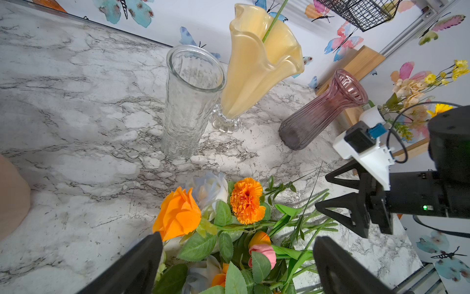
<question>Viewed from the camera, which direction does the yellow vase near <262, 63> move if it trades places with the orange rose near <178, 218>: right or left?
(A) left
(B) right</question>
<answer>(A) left</answer>
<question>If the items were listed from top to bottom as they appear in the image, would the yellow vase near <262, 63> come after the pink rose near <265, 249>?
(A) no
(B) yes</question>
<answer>(A) no</answer>
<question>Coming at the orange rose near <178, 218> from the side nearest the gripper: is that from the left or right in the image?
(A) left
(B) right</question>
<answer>(B) right</answer>
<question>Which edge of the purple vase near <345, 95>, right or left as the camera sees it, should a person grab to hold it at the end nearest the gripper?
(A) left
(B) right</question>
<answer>(A) left</answer>
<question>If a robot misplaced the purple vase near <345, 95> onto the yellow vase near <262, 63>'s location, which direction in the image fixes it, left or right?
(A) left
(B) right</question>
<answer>(B) right</answer>
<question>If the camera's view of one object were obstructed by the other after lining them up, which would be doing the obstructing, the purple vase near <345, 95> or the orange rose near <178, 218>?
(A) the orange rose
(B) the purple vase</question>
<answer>(A) the orange rose</answer>
